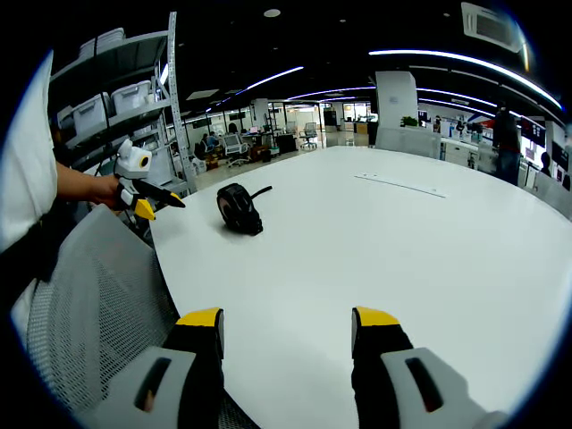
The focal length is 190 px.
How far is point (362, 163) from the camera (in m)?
0.713
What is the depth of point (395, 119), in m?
3.754
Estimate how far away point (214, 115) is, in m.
4.952
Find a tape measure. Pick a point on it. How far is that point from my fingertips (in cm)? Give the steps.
Where the fingertips would meet: at (294, 307), depth: about 12.5 cm
Tape measure: at (239, 208), depth: about 32.6 cm
Ahead = object depth - fingertip depth = 32.6 - 12.5 = 20.1 cm
Right of the fingertips: about -9.0 cm
Down from the fingertips: about -8.3 cm
Straight-line distance = sqrt(ahead^2 + right^2 + down^2) = sqrt(20.1^2 + (-9.0)^2 + (-8.3)^2) = 23.5 cm
